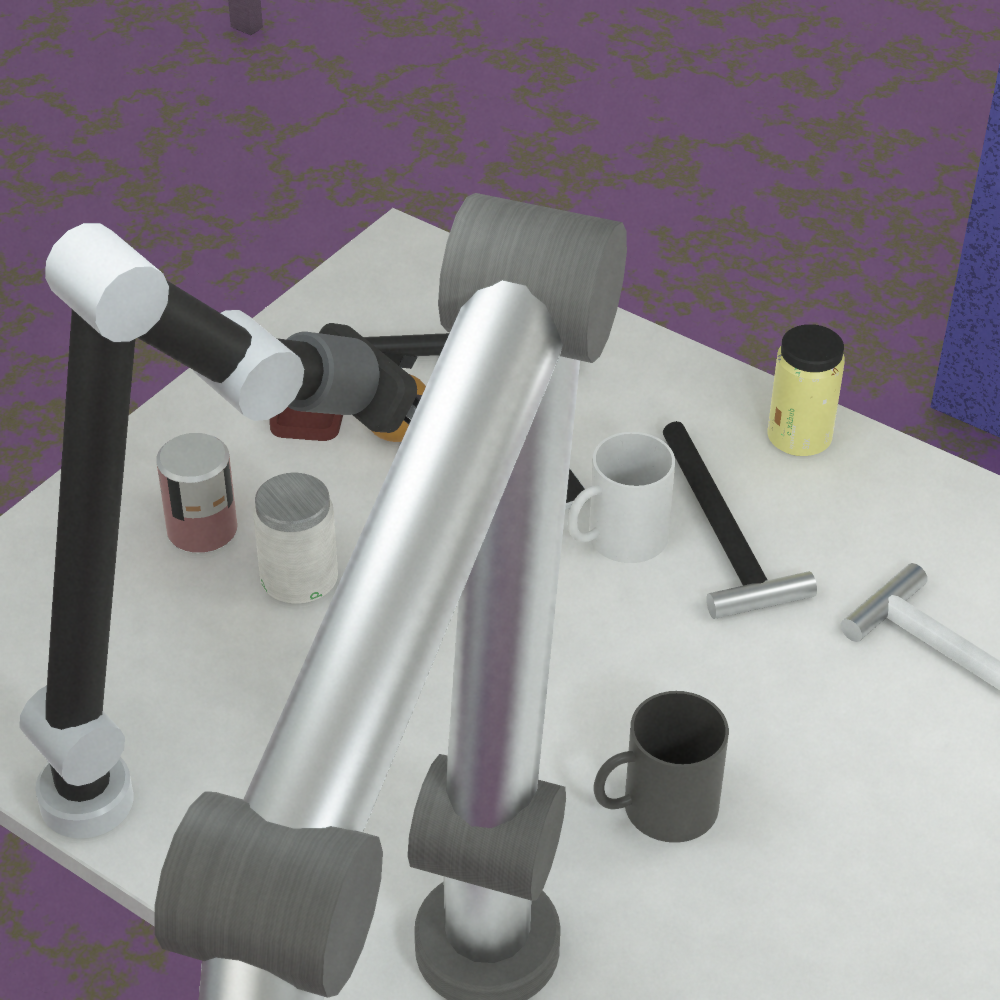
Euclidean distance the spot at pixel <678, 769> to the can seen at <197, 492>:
0.59 m
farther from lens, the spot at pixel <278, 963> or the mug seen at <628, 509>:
The mug seen at <628, 509>
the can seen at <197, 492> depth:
2.09 m
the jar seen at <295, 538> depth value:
2.04 m
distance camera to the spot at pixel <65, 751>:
1.81 m
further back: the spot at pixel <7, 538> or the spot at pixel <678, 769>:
The spot at pixel <7, 538>
